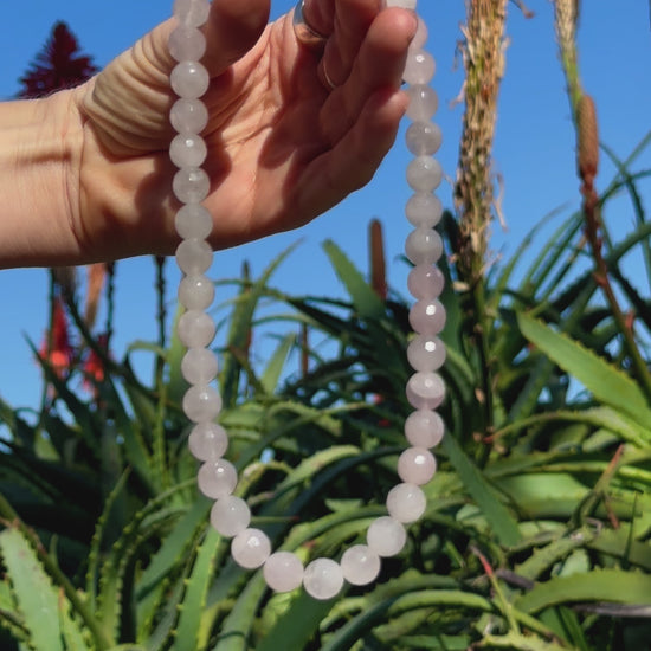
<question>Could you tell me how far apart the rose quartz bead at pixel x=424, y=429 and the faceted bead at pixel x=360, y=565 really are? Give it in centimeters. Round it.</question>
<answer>5cm</answer>
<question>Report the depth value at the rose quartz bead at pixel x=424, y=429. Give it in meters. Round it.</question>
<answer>Somewhere near 0.46m.</answer>
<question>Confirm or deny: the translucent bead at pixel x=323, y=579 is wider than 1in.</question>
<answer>Nope.</answer>
